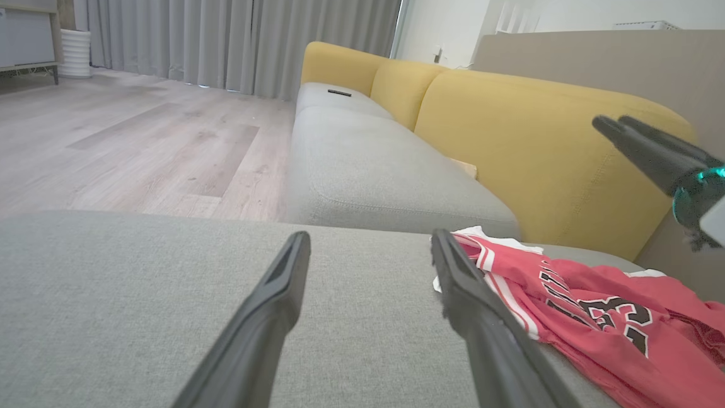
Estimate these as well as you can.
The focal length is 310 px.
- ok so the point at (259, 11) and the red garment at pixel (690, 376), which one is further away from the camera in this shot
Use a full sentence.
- Comparing the point at (259, 11) with the red garment at pixel (690, 376), the object at greater depth is the point at (259, 11).
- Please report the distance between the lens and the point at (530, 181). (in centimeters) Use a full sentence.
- Relative to the camera, the point at (530, 181) sits at a depth of 82.8 centimeters.
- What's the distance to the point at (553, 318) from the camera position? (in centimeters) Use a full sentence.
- The estimated depth of the point at (553, 318) from the camera is 30.2 centimeters.
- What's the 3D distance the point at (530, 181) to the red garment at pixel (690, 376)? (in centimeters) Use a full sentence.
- The point at (530, 181) and the red garment at pixel (690, 376) sit about 61.8 centimeters from each other.
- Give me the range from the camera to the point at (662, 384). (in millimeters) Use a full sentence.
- The z-distance from the camera to the point at (662, 384) is 254 millimeters.
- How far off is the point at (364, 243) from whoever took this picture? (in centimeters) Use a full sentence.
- The camera is separated from the point at (364, 243) by 43.2 centimeters.
